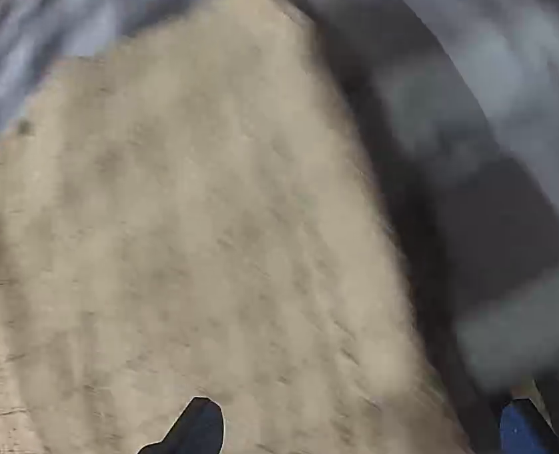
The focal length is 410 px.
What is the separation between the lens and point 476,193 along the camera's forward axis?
16.1 cm

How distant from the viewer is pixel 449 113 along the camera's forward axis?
0.171 metres

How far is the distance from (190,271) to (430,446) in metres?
0.136

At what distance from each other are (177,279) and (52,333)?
0.118m

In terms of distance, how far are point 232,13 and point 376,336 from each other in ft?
0.647

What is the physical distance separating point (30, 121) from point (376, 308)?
30.4 centimetres

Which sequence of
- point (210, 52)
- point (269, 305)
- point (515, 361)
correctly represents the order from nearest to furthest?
point (515, 361) → point (269, 305) → point (210, 52)

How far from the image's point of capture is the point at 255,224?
0.618 ft

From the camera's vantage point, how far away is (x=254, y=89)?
20.4 cm

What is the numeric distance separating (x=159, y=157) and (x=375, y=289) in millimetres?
139

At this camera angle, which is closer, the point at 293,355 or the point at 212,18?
the point at 293,355

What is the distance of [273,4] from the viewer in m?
0.210

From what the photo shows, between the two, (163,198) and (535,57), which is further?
(163,198)

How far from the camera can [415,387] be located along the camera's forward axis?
0.146 m

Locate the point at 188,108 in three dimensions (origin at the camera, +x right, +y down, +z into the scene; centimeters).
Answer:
(-5.2, -6.7, 22.0)

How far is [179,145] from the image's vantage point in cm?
21.7

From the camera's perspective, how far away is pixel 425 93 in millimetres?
178

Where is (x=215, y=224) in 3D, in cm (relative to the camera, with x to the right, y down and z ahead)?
(-3.1, -0.2, 19.7)

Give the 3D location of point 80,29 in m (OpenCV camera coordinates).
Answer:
(-0.188, -0.184, 0.312)

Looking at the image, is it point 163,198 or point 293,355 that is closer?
point 293,355

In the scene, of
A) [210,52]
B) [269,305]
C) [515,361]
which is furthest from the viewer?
[210,52]

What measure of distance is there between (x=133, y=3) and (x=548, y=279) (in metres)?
0.344

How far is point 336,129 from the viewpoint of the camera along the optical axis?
0.594ft
